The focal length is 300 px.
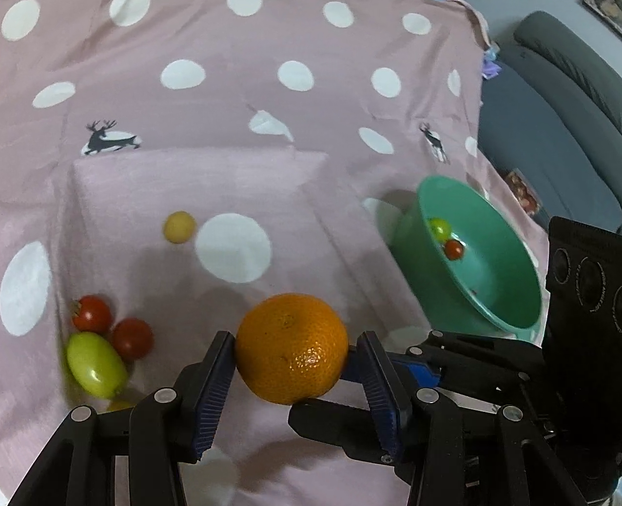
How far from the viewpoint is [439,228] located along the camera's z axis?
1.173 ft

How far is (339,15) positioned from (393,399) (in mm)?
665

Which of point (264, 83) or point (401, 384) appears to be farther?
point (264, 83)

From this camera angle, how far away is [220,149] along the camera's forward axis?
0.906ft

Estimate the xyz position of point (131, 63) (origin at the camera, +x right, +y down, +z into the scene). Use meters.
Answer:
(-0.270, -0.294, 0.332)

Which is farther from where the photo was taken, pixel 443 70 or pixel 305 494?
pixel 443 70

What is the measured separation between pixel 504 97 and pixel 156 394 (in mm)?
1005

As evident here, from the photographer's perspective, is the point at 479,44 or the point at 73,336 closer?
the point at 73,336

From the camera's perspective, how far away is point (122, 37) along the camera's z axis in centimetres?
30.6

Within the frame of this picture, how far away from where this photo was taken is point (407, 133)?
55.4 centimetres

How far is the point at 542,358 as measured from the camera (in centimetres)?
12.2

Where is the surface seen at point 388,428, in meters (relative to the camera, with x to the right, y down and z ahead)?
(0.022, 0.049, 0.072)

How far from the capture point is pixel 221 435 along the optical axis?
0.549 feet

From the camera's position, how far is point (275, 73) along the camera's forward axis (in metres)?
0.453

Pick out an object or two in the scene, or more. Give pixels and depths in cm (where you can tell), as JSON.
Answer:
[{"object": "oblong green tomato", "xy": [95, 364], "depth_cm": 13.3}, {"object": "mint-green bowl", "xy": [510, 288], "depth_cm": 33.7}, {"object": "small round yellow fruit", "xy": [178, 227], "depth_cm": 22.5}, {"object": "red cherry tomato", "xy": [453, 249], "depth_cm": 35.9}, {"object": "small green-yellow fruit", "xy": [439, 228]}, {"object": "orange", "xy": [290, 347], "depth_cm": 10.1}]

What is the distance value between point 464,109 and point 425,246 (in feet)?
1.919

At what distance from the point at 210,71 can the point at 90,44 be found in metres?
0.211

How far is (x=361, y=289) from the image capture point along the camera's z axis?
26.5cm
